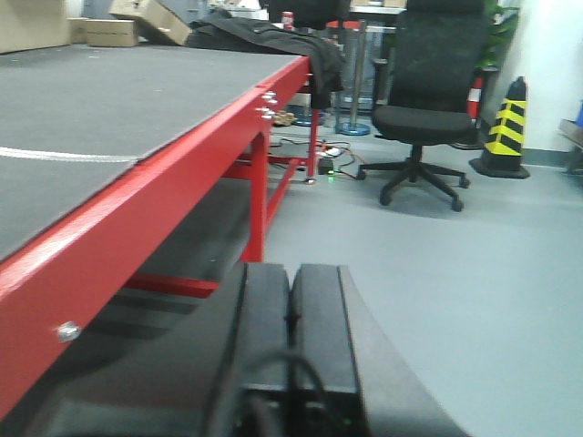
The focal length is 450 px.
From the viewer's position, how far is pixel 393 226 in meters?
2.197

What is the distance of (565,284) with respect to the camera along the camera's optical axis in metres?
1.775

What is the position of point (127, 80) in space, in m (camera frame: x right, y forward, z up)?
(-0.379, 1.087, 0.277)

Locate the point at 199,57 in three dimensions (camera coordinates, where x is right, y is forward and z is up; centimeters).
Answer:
(-30.5, 163.1, 49.9)

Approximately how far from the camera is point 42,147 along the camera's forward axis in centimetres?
62.8

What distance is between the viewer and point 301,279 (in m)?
0.111

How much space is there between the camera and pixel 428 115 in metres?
2.397

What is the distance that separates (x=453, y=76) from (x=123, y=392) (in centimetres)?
272.6

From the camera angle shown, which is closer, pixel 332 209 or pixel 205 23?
pixel 205 23

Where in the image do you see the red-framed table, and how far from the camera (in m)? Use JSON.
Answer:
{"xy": [182, 154], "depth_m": 0.647}

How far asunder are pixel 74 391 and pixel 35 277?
1.098 ft

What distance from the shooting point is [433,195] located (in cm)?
258.8

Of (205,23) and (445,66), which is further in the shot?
(445,66)

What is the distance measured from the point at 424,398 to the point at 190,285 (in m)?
1.397

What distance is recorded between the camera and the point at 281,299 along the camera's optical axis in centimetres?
10.5

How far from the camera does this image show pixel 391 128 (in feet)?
7.486

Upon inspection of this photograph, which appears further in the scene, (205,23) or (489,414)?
(205,23)

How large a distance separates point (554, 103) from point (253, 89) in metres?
2.608
